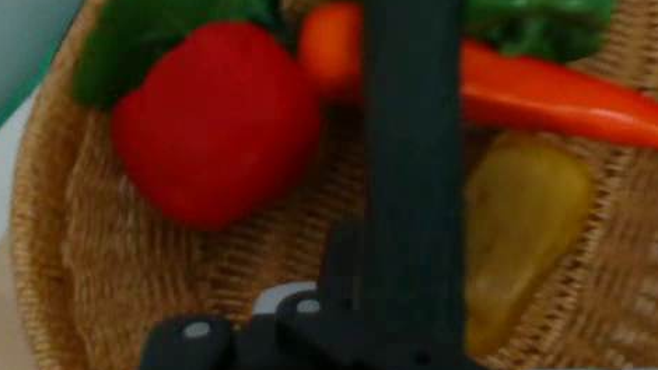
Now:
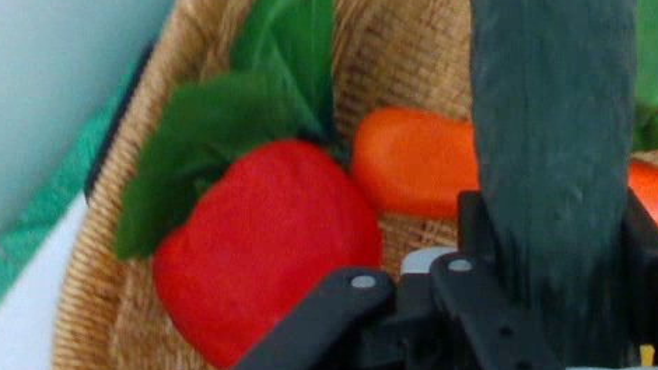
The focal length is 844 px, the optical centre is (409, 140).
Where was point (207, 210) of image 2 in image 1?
[162, 71]
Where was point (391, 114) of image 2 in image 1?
[334, 8]
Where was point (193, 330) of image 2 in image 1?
[144, 178]
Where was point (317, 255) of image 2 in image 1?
[258, 116]
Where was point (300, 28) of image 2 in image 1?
out of view
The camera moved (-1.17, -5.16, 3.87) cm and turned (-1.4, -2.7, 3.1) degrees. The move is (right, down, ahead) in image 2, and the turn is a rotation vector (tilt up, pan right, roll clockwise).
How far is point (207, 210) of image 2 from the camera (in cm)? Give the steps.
In image 1: (162, 71)
Lens distortion: small
With the camera's turn undone = (162, 71) rotated by (1.4, 2.7, -3.1) degrees = (200, 63)
Shift in y = 63 - 210 = -147 px
Pixels from centre = 63 - 140 = -77 px
Depth = (focal length · move down - pixels from centre · move ahead) / shift = (844 · (-5.16) - (-77) · 3.87) / (-147) = (-4355.04 - (-297.99)) / (-147) = -4057.05 / (-147) = 27.6 cm
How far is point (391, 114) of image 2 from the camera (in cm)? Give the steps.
In image 1: (334, 8)
Lens distortion: small
With the camera's turn undone = (334, 8) rotated by (1.4, 2.7, -3.1) degrees = (366, -10)
Shift in y = -10 - 114 = -124 px
Pixels from centre = -10 - 140 = -150 px
Depth = (focal length · move down - pixels from centre · move ahead) / shift = (844 · (-5.16) - (-150) · 3.87) / (-124) = (-4355.04 - (-580.5)) / (-124) = -3774.54 / (-124) = 30.4 cm
